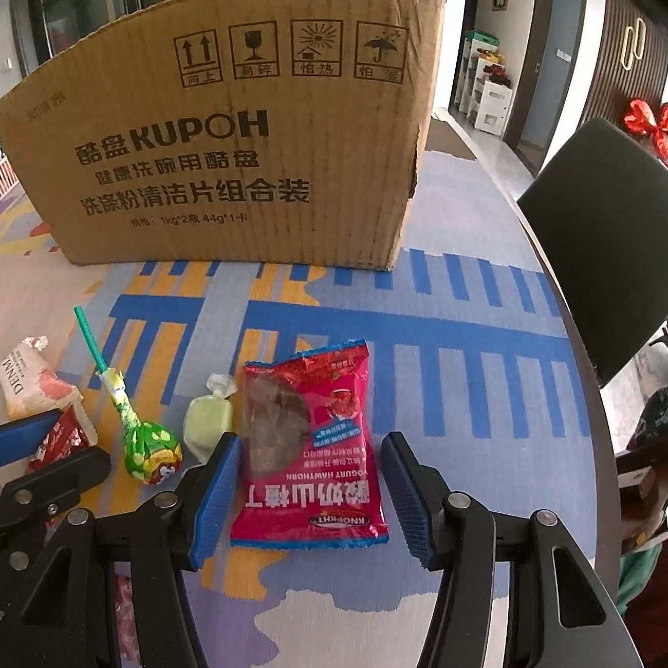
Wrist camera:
Where, right or left, would the lollipop at pixel (151, 448) be in a left-right mirrored copy of the picture? -> Right
For someone standing across from the camera and looking straight back at it, is the pink yogurt hawthorn packet at pixel (308, 467) to the right or left of the lollipop at pixel (151, 448)? -> Left
